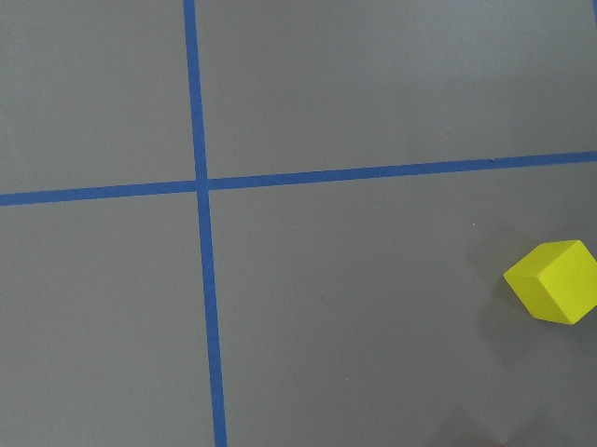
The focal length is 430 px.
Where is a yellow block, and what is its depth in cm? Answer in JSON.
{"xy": [556, 280], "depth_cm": 34.3}
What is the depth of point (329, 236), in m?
0.384
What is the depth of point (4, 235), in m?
0.362
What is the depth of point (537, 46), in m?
0.418
